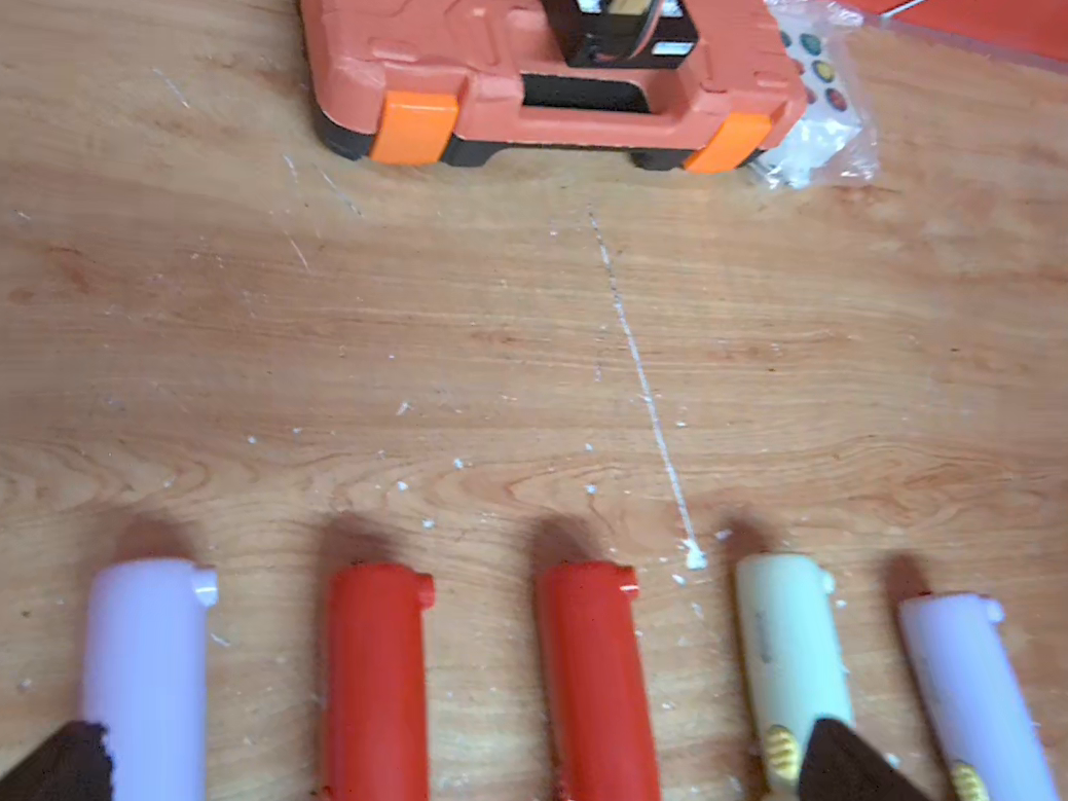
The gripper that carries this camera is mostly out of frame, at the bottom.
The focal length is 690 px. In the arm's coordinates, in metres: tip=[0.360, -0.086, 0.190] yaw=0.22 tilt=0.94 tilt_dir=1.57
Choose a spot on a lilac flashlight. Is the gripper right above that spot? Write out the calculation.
Lilac flashlight: at (979, 719)
Going straight down, the gripper lands at: (309, 728)
Offset right in the image ≈ 0.286 m
Offset up in the image ≈ 0.001 m
Image right, in the arm's axes = (cos(yaw), sin(yaw)) = (cos(0.22), sin(0.22)) = (0.976, 0.218)
Image up, in the arm's axes = (-sin(yaw), cos(yaw)) = (-0.218, 0.976)
Move = offset right × image right + offset up × image up = 0.286 × (0.976, 0.218) + 0.001 × (-0.218, 0.976) = (0.279, 0.063) m
Goal = tip + move = (0.360, -0.086) + (0.279, 0.063) = (0.639, -0.023) m
Distance to move = √(0.279² + 0.063²) = 0.286 m
Lined up (within 0.02 m)? 0.286 ≥ 0.02, so no
